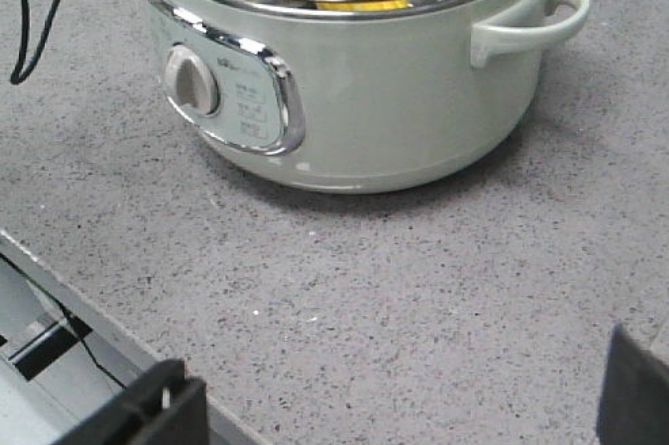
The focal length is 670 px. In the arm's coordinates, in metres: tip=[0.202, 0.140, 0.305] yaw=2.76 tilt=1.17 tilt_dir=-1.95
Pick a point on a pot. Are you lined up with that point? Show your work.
Pot: at (350, 99)
Going straight down, the gripper lands: below the picture
Gap right in the picture ≈ -0.025 m
Gap up in the picture ≈ 0.229 m
Picture right, in the arm's axes = (cos(yaw), sin(yaw)) = (cos(2.76), sin(2.76)) = (-0.928, 0.372)
Picture up, in the arm's axes = (-sin(yaw), cos(yaw)) = (-0.372, -0.928)
Move = gap right · picture right + gap up · picture up = -0.025 · (-0.928, 0.372) + 0.229 · (-0.372, -0.928) = (-0.062, -0.222) m
New position = tip + move = (0.202, 0.140) + (-0.062, -0.222) = (0.140, -0.082) m
Distance to move = √((-0.062)² + (-0.222)²) = 0.230 m
Lined up (within 0.02 m)? 0.230 ≥ 0.02, so no
